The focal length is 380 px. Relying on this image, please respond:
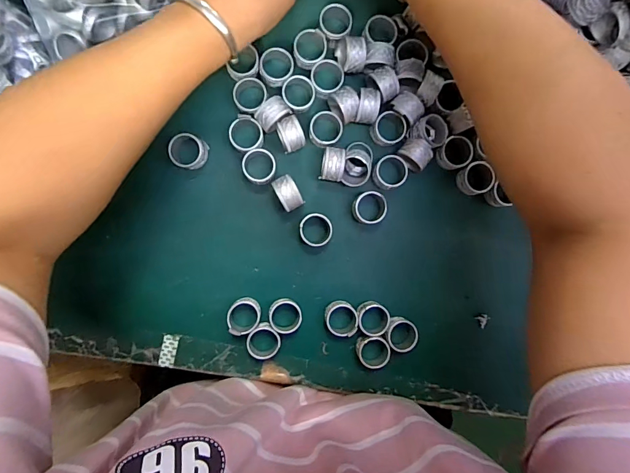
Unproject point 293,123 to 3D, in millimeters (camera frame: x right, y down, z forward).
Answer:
(-17, -90, 301)

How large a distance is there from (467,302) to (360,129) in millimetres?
184

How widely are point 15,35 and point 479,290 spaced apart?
427 millimetres

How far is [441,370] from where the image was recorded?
13.54 inches

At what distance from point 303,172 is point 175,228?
119 millimetres

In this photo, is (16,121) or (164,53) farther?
(164,53)

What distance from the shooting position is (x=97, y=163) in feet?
0.70

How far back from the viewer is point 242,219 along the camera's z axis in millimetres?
327

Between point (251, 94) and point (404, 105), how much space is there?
0.426 ft

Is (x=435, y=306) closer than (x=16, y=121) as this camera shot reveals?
No

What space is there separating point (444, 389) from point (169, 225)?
28.5cm

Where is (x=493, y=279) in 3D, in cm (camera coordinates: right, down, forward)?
(16.2, 3.9, 34.2)

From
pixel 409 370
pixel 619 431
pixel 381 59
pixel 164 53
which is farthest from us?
pixel 409 370

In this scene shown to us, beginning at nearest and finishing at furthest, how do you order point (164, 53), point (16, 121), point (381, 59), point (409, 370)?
point (16, 121)
point (164, 53)
point (381, 59)
point (409, 370)

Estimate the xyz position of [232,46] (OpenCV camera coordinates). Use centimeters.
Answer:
(-5.6, -12.9, 25.7)

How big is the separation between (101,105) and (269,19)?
128mm

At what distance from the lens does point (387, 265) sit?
339mm

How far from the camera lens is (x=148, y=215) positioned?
0.32 metres

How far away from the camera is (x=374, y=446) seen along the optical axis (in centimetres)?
25.9

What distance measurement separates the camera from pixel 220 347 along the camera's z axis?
328 mm

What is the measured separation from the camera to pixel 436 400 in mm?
343

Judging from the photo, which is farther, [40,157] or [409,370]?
[409,370]

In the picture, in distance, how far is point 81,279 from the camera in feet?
1.05
